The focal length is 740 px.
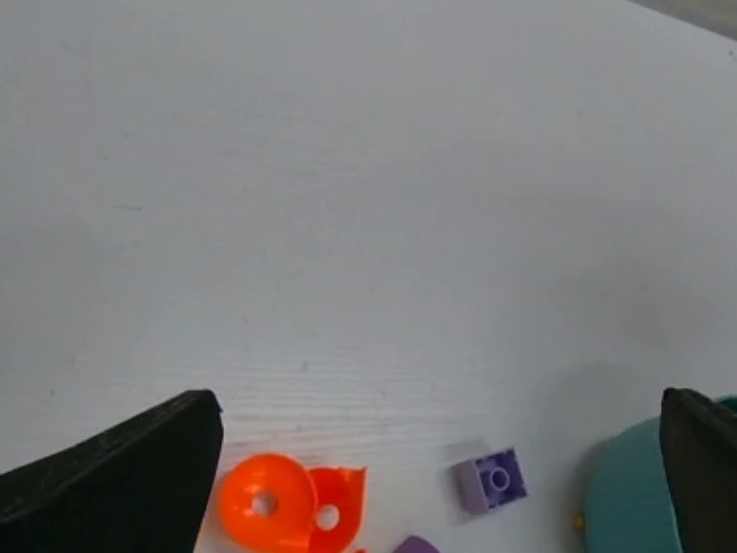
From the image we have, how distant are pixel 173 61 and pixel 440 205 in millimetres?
184

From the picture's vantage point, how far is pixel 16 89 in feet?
1.348

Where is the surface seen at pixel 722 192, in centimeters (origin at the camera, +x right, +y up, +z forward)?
(32.6, 7.8, 65.2)

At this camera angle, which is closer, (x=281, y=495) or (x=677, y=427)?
(x=677, y=427)

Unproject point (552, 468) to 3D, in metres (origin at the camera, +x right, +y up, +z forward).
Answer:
(0.118, -0.124, 0.461)

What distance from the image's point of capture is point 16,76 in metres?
0.414

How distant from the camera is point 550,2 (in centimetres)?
64.0

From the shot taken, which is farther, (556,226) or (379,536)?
(556,226)

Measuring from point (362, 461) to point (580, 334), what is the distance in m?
0.195

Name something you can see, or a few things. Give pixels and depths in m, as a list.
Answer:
- dish [639, 523]: 0.383 m

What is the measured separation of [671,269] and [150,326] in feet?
1.333

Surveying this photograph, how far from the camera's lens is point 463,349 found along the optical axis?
46.7 cm

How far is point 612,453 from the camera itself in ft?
1.447

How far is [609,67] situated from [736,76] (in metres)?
0.193

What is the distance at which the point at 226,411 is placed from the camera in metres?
0.391

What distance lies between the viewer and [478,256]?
50.0 centimetres

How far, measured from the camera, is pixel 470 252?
1.636ft

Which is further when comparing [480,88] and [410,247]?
[480,88]
